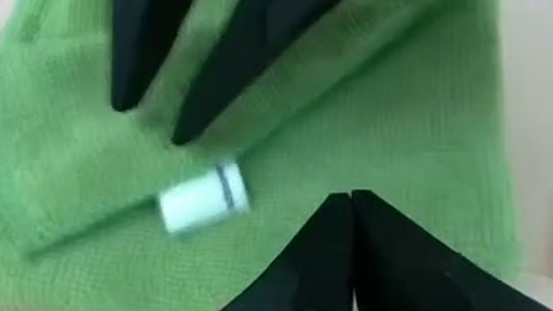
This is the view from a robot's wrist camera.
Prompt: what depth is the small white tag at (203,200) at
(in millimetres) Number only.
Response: 142

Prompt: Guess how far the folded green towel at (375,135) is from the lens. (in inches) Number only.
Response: 6

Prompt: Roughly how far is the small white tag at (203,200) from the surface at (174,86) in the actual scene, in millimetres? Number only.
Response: 38

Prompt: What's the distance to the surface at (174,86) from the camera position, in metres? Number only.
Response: 0.16

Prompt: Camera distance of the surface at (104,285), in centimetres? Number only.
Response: 14

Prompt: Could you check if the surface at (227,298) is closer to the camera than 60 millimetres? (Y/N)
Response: N

